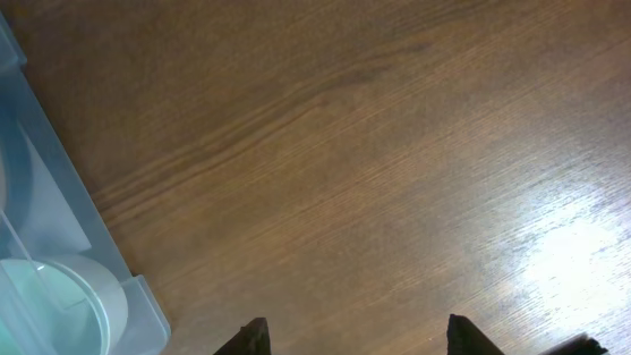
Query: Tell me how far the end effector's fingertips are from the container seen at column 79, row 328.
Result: approximately 34.6 centimeters
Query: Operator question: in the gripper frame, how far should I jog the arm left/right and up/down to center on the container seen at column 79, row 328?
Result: left 24.5 centimeters / down 16.8 centimeters
